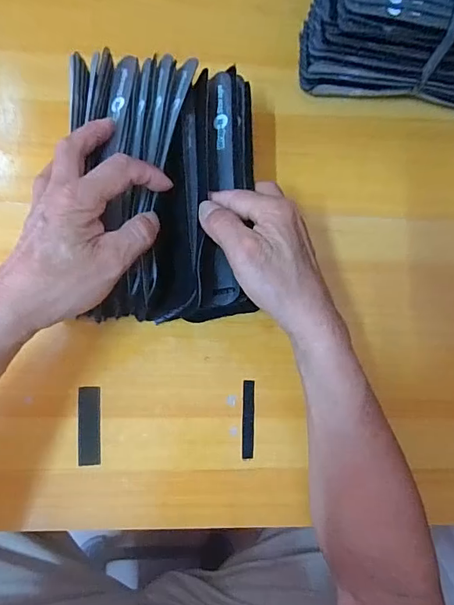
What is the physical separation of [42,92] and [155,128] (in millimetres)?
186

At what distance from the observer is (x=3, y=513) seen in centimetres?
31.7

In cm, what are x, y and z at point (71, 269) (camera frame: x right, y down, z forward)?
(-9.8, -1.8, 26.3)

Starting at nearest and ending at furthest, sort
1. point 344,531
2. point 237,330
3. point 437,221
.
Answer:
1. point 344,531
2. point 237,330
3. point 437,221

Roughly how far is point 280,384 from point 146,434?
0.13m

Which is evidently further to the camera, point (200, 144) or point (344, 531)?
point (200, 144)

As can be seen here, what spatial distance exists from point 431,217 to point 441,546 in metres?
0.76

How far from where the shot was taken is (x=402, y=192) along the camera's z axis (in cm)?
45.3

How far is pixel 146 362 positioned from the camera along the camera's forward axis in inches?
14.61

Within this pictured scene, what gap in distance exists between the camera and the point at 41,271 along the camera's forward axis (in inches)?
10.14

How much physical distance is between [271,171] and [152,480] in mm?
322

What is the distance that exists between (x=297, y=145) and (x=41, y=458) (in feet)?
1.28

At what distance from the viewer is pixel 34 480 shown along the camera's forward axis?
1.076 ft

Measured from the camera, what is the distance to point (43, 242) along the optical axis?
0.27 meters

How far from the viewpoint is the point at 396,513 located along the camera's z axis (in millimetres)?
285

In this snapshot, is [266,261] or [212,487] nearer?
[266,261]

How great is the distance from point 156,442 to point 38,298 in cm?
17.0

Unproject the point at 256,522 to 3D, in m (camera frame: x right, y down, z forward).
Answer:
(0.026, 0.196, 0.334)

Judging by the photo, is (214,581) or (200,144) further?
(214,581)

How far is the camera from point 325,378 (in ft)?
0.99

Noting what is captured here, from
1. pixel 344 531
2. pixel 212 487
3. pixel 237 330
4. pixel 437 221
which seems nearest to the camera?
pixel 344 531

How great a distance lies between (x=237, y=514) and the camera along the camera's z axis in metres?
0.34

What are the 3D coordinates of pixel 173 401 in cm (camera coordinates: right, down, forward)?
(-5.0, 9.3, 36.4)
